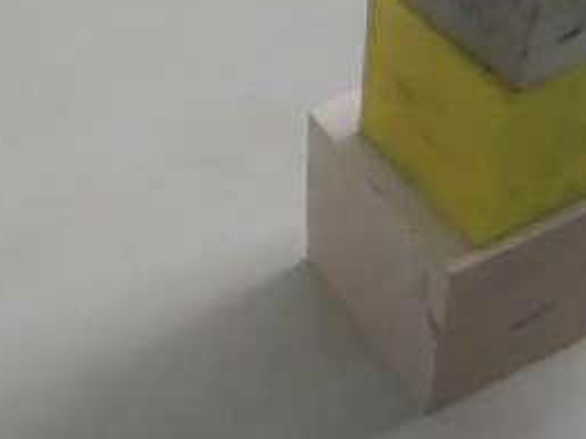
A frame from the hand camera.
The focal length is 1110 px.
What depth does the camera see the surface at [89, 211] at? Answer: 45.0 centimeters
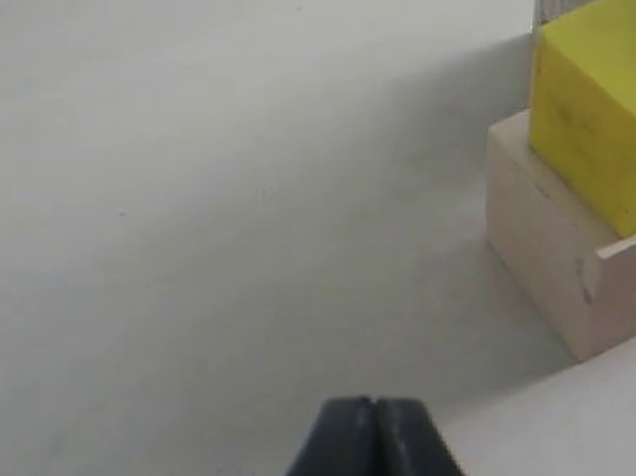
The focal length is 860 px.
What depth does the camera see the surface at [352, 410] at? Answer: 11.2 centimeters
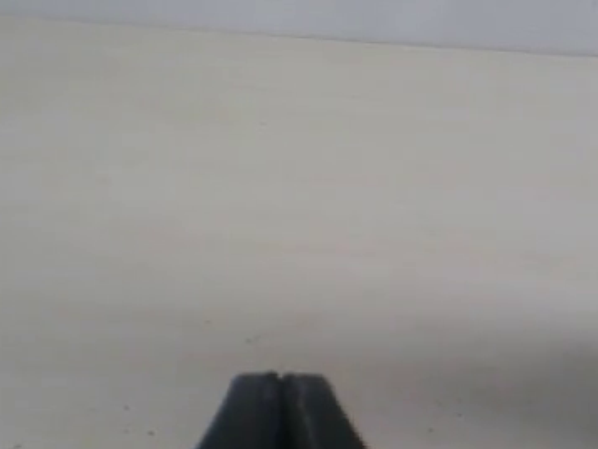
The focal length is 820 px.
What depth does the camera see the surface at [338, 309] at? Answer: 40.0 centimeters
